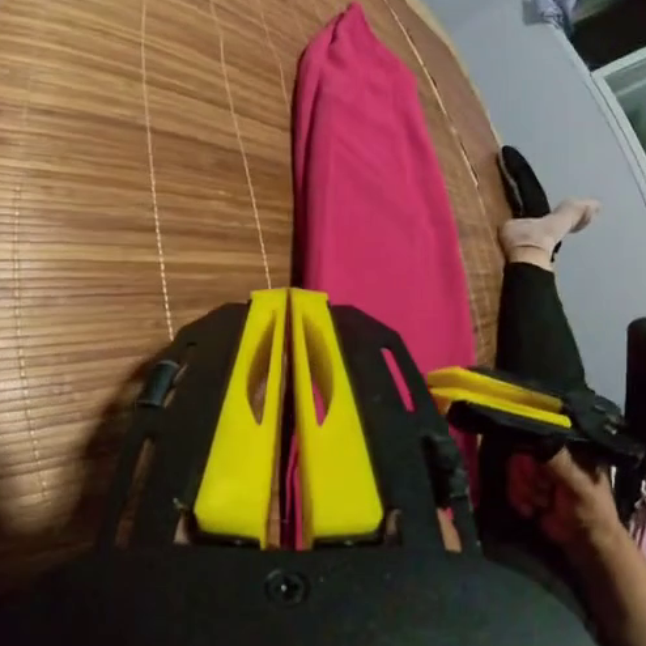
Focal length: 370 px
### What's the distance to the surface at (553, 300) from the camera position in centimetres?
79.8 centimetres

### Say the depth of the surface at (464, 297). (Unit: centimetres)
58.0 centimetres

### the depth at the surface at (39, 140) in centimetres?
16.6 centimetres

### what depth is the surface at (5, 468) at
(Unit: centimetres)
12.8 centimetres

